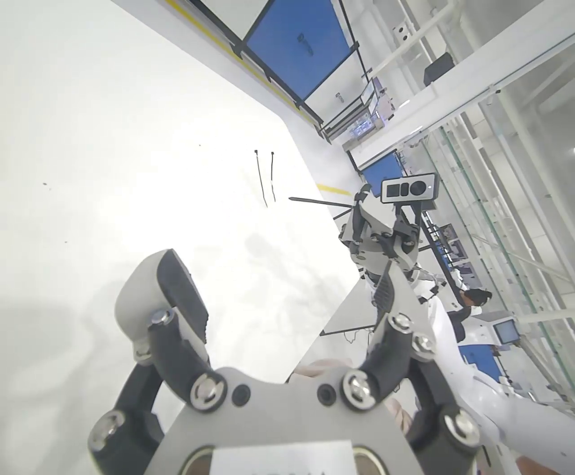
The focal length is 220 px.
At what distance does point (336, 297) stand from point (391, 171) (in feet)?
14.22

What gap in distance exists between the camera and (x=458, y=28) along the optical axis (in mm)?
2795

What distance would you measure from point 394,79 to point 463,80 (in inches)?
52.47

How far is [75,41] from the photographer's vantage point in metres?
0.21

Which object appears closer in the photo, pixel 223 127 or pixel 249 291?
pixel 249 291

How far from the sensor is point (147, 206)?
0.21 m

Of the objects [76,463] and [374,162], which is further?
[374,162]

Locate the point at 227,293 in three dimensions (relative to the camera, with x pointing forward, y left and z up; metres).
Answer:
(0.244, 0.070, -0.051)

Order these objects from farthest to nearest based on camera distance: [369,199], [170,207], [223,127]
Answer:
[223,127], [170,207], [369,199]

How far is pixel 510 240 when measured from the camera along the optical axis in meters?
3.67

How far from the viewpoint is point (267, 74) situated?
2.16 metres

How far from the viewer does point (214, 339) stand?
0.21 meters

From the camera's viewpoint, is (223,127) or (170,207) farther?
(223,127)

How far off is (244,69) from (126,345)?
242.2cm

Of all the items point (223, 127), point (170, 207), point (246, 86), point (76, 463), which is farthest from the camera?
point (246, 86)

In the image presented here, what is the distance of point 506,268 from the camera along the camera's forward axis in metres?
3.77

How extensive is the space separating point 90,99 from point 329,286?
1.480 ft

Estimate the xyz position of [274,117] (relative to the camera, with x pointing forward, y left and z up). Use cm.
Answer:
(58.7, 3.0, 38.8)

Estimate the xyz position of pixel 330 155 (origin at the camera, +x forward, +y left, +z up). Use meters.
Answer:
(3.149, -0.717, 1.480)

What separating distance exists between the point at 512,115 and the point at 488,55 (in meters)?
1.03

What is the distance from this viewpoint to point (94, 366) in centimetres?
13.8

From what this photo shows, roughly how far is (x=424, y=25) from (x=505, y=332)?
434.5 centimetres

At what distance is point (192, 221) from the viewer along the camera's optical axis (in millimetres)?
247
